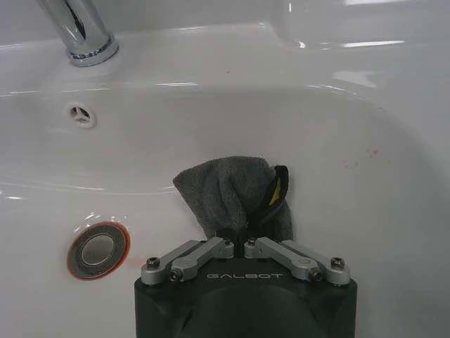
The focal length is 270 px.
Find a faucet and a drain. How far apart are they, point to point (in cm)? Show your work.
Faucet: pixel (89, 44), depth ≈ 25.4 cm
Drain: pixel (99, 250), depth ≈ 27.7 cm
Gap in the image plane ≈ 20.0 cm
Depth gap = 27.7 - 25.4 = 2.3 cm
Distance = √(gap in the image plane² + depth gap²) = √(20.0² + 2.3²) = 20.1 cm
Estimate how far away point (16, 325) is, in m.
0.241
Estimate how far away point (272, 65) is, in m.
0.228
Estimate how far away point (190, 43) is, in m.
0.263
